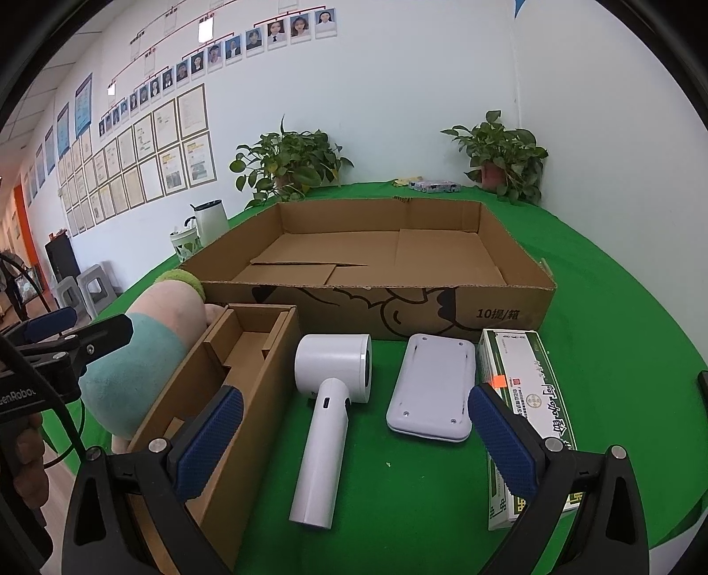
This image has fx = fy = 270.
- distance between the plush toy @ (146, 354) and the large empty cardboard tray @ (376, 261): 37.4 centimetres
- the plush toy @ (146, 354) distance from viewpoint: 17.2 centimetres
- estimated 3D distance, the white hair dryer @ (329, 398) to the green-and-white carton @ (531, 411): 15.9 centimetres
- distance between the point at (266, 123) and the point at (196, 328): 150.7 centimetres
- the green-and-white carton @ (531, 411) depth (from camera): 16.9 centimetres
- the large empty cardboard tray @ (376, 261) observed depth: 46.1 centimetres
